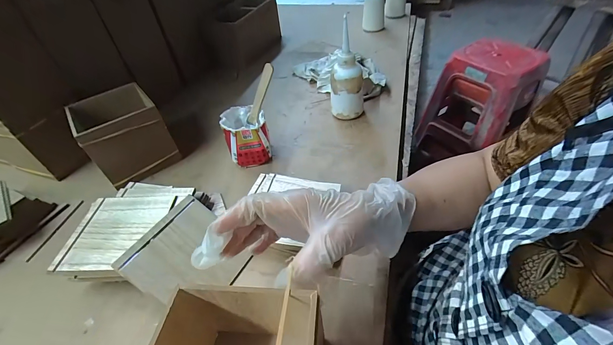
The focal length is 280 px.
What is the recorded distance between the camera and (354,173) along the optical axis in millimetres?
443

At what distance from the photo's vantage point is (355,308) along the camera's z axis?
30.0 cm

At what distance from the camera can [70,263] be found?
31.1 cm

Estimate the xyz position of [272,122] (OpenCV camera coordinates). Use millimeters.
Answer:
(-66, -96, 547)

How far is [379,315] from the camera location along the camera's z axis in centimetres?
29.3

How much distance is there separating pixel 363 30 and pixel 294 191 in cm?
81.0

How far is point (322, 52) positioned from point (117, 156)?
0.559m

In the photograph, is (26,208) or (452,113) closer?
(26,208)

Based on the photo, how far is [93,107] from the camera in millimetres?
453

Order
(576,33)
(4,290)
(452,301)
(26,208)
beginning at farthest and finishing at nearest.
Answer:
(576,33) > (26,208) > (4,290) > (452,301)

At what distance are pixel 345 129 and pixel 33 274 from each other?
19.41 inches

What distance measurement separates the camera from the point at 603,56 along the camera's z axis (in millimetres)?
196

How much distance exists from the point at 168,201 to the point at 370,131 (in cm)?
35.1

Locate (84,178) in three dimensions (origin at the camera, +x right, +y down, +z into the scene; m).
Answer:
(-0.367, 0.010, 0.469)

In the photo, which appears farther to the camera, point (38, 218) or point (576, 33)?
point (576, 33)

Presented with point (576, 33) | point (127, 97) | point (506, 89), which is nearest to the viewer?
point (127, 97)

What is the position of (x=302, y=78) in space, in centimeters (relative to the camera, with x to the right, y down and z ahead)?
(-1.0, -22.2, 66.7)

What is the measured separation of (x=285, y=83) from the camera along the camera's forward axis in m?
0.668

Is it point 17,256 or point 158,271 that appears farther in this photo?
point 17,256

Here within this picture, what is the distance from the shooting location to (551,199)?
6.83 inches

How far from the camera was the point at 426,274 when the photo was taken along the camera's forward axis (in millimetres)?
371

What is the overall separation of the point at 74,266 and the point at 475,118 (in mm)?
1767

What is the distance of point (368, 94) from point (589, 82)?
0.397 meters
